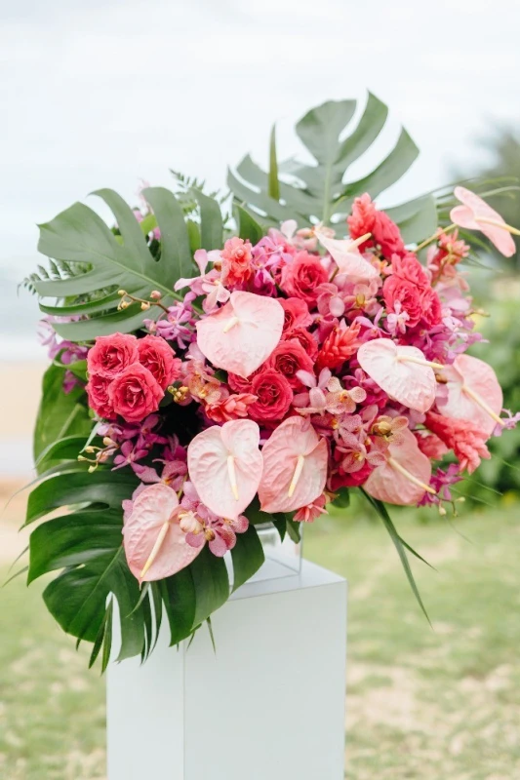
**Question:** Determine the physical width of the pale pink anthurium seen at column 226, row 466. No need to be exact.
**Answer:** About 0.1 meters

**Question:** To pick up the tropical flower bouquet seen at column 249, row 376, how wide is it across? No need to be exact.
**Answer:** About 0.7 meters

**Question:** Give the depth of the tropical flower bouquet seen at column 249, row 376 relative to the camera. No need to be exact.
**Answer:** About 1.6 meters

